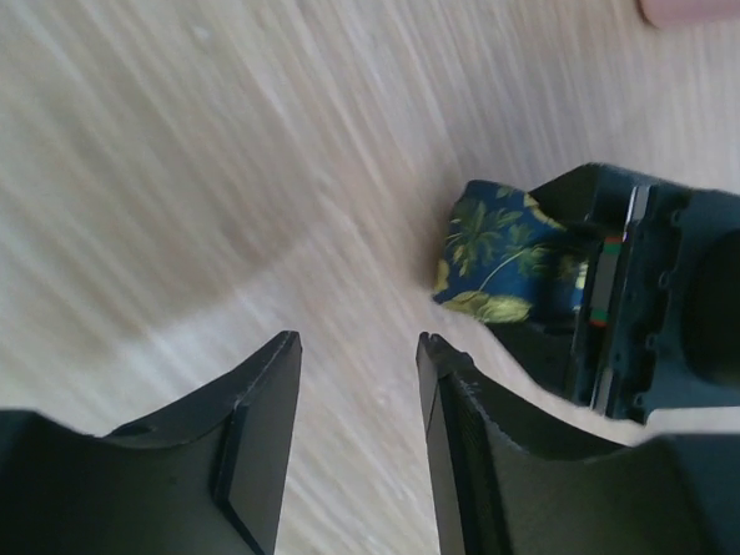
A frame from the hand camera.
Input: Along the viewing direction, how far away is the surface at 3,10, in centimeters?
Output: 13.2 cm.
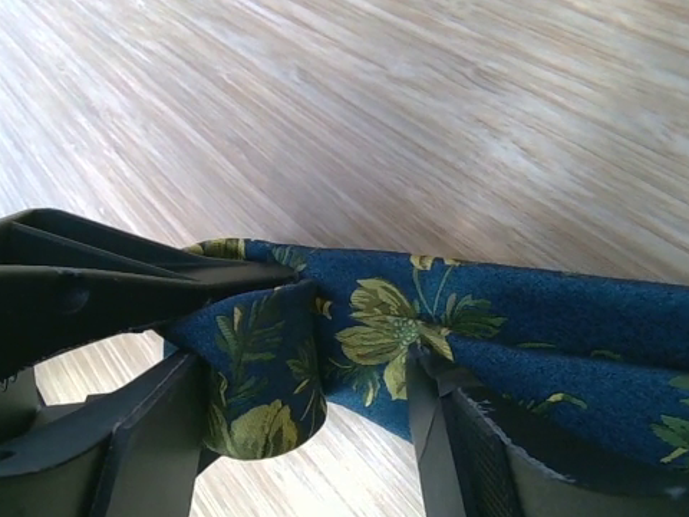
Input: Along the viewing direction, how far away is the surface at 396,481, in centimeters?
Output: 16.5 cm.
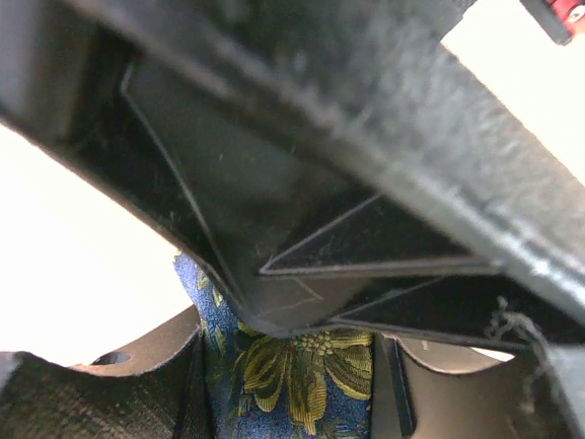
Input: Along the viewing direction, how far away is the surface at 121,303, in centimeters?
Output: 15.5 cm.
